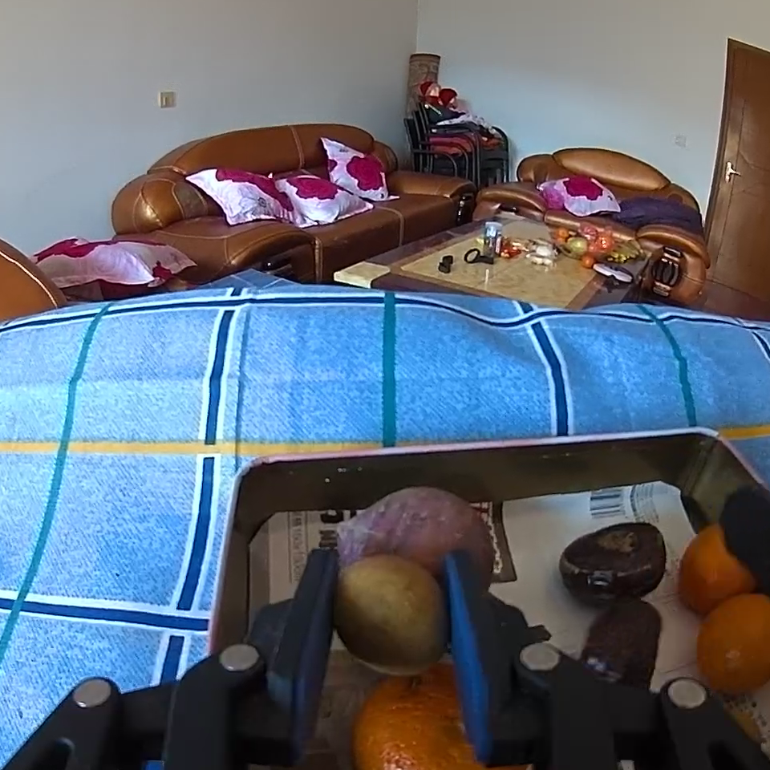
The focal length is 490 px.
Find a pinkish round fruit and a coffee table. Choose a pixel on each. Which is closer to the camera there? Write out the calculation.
Pinkish round fruit: pixel (428, 527), depth ≈ 13.6 cm
Coffee table: pixel (508, 270), depth ≈ 146.1 cm
Depths: 13.6 < 146.1
Closer: pinkish round fruit
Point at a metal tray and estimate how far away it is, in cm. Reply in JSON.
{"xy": [484, 459], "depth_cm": 17.8}
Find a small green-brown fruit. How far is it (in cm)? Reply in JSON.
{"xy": [392, 615], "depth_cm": 10.0}
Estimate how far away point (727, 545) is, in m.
0.100
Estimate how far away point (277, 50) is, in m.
2.266
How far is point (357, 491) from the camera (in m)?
0.181
